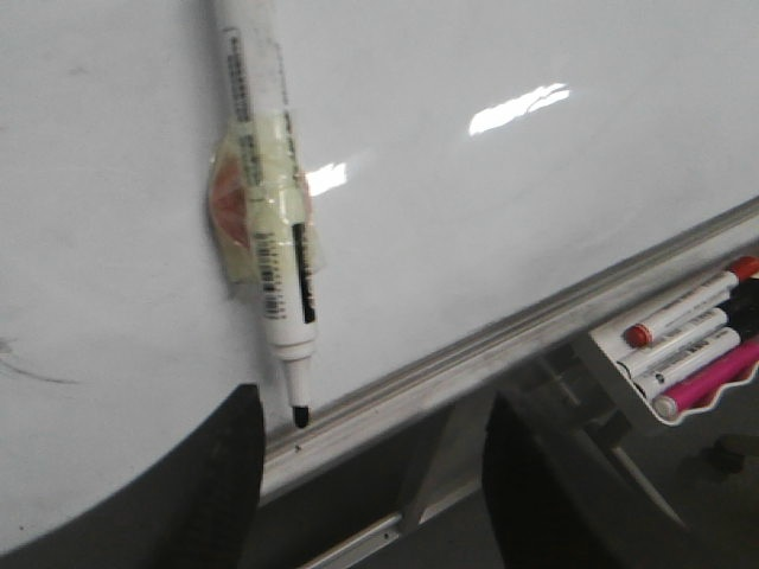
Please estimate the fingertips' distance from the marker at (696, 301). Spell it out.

Thirty-nine centimetres.

